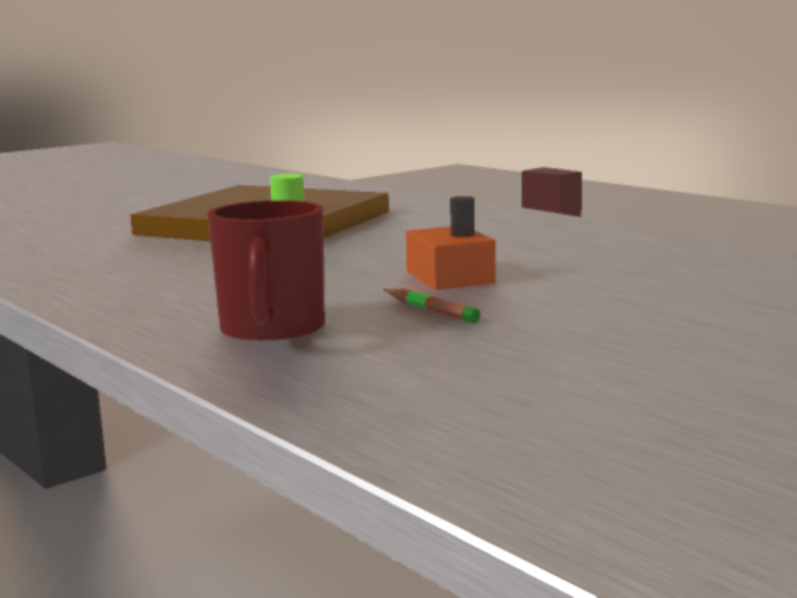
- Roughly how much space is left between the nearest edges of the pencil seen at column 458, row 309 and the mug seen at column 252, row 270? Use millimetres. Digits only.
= 59
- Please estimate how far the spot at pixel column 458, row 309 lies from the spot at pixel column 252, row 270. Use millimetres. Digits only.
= 147
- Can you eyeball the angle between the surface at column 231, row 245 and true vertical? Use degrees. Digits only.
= 2
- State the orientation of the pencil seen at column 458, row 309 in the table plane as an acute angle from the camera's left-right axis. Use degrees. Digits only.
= 51
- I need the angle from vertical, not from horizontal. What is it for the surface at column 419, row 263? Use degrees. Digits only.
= 0
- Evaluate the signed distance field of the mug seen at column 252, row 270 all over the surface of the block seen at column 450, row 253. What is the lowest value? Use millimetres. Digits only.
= 99
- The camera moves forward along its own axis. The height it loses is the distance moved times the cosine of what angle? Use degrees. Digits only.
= 75
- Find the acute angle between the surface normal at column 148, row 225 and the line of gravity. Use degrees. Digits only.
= 90
